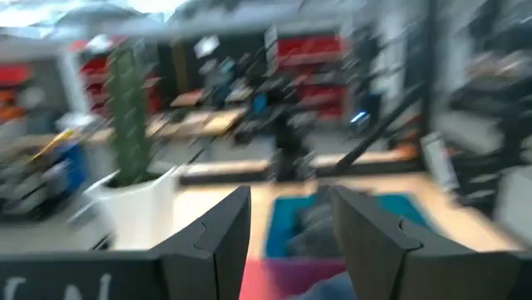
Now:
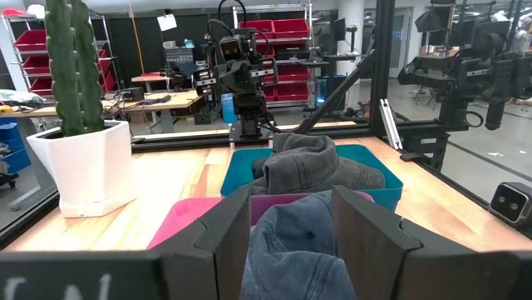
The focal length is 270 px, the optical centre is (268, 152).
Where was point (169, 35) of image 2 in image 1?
[211, 54]
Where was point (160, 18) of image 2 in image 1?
[204, 39]
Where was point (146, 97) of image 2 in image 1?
[188, 120]
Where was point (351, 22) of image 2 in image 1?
[390, 36]
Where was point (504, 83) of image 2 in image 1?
out of view
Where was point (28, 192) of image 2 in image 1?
[85, 206]
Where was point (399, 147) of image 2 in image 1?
[450, 188]
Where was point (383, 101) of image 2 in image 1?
[431, 136]
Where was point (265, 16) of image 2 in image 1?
[302, 33]
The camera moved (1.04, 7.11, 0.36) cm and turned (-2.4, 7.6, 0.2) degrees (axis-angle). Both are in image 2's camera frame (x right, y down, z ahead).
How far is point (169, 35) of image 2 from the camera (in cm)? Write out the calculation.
Match in image 1: (211, 54)
Lens distortion: small
Without the rotation = (211, 54) rotated by (2.4, -7.6, -0.2) degrees = (171, 37)
Disparity in x = 171 − 169 = 2 px, too small to triangulate
Depth by eye ≈ 436.6 cm
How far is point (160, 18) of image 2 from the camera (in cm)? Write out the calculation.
Match in image 1: (204, 39)
Lens distortion: small
Without the rotation = (204, 39) rotated by (2.4, -7.6, -0.2) degrees = (163, 21)
Disparity in x = 163 − 160 = 3 px, too small to triangulate
Depth by eye ≈ 424.1 cm
